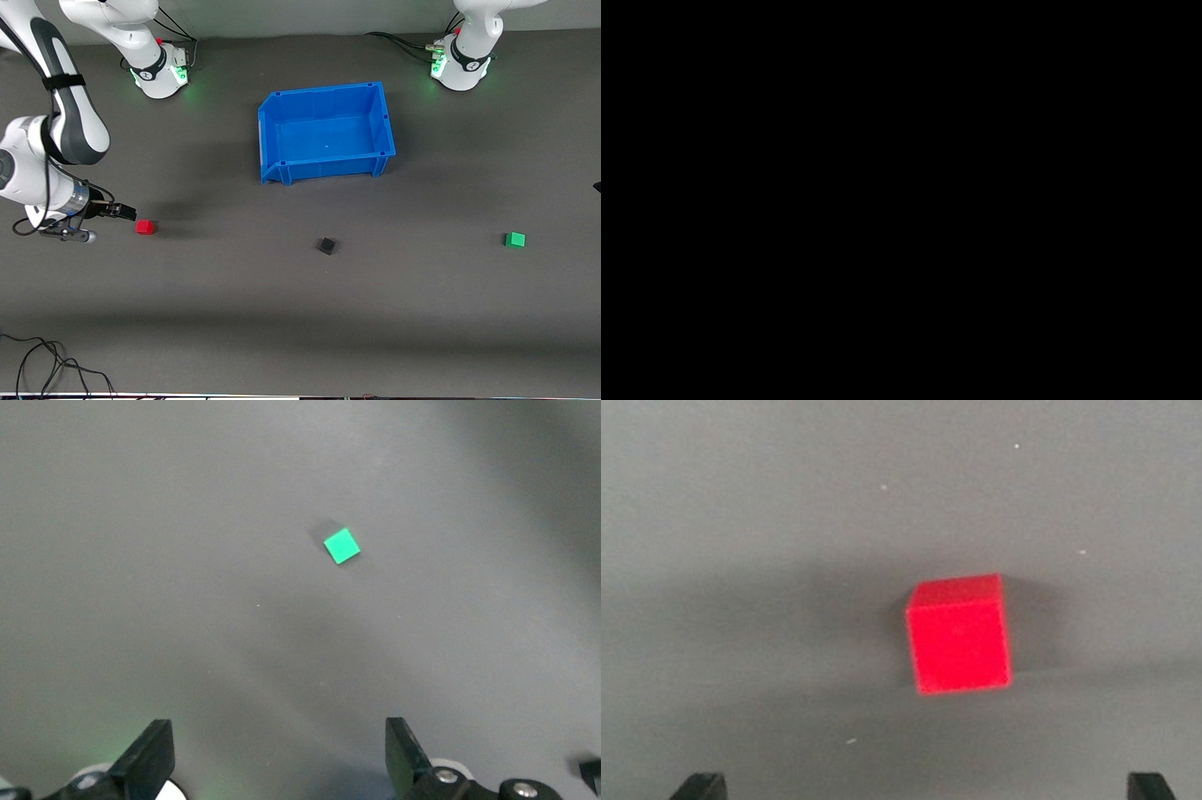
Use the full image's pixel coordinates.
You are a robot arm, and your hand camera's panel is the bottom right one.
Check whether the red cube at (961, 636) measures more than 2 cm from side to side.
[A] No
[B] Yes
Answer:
B
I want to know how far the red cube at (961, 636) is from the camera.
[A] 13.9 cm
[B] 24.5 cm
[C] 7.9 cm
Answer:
B
